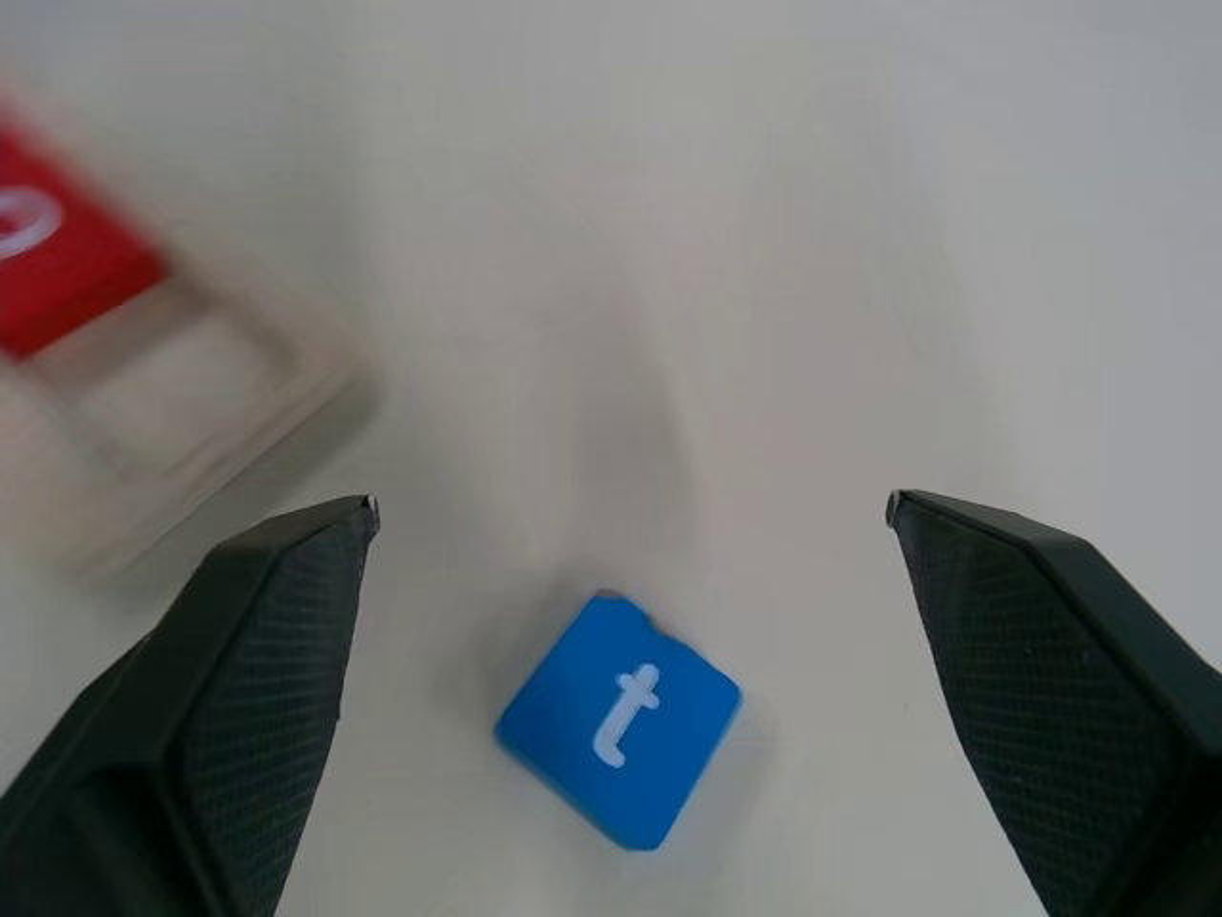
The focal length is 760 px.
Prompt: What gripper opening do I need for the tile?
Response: Around 33 millimeters, I'd say.

